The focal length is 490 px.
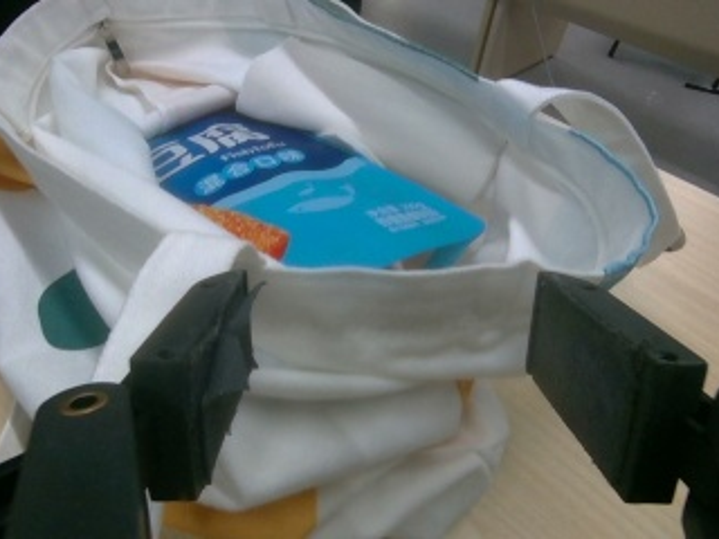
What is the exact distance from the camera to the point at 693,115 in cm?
202.7

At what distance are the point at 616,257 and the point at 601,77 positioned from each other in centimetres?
237.6

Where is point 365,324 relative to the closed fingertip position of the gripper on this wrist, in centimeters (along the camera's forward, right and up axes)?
(3.4, -0.4, -1.0)

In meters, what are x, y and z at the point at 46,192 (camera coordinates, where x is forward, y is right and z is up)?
(0.188, -0.124, 0.031)

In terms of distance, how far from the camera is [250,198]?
0.698 feet

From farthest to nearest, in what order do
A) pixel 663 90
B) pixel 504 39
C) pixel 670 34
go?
pixel 663 90 > pixel 504 39 > pixel 670 34

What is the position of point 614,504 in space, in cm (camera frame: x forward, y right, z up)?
(23.0, 11.9, -11.0)

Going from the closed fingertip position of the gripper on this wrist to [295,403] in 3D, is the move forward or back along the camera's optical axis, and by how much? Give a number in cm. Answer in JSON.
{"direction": "forward", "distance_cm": 4.1}

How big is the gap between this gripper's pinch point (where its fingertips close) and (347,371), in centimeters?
4.8

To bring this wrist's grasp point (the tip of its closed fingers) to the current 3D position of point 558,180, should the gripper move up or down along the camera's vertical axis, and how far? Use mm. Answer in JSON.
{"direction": "up", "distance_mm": 47}

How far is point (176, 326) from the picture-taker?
0.235 ft

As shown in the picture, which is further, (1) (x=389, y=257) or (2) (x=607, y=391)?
(1) (x=389, y=257)

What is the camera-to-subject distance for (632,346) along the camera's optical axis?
0.241 feet

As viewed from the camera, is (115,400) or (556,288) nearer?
(115,400)

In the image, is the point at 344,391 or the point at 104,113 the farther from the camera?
the point at 104,113

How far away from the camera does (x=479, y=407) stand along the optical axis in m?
0.23

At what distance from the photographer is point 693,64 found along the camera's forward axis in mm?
1462

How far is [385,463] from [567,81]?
7.617ft

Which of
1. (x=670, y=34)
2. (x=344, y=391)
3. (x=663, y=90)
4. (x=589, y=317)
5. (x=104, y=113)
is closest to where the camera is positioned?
(x=589, y=317)

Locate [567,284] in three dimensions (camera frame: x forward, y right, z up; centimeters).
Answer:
(9.5, 4.0, -0.3)

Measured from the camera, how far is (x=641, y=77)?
2.22 m

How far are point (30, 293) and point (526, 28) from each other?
6.876 feet

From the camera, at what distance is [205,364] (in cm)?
6.9

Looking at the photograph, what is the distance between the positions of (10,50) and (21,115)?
0.04 meters

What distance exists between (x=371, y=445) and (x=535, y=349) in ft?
0.26

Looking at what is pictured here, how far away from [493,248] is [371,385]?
0.10 meters

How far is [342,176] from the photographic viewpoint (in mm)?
242
